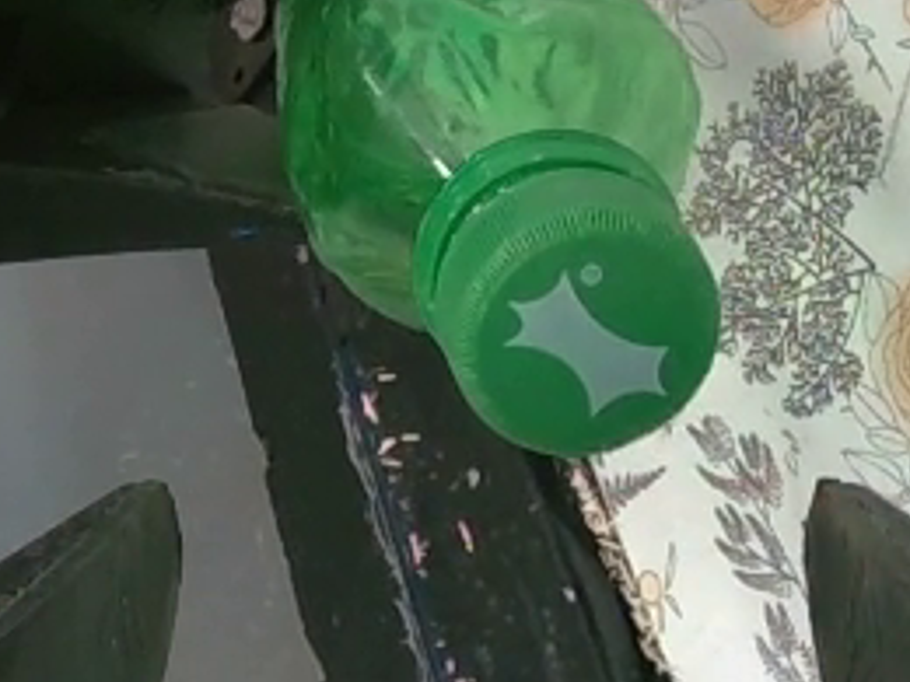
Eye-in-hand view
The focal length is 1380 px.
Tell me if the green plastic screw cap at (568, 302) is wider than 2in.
no
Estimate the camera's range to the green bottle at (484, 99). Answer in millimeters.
169mm
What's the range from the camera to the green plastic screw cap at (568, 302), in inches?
5.6in
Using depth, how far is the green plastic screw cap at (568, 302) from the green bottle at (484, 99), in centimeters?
3.8cm
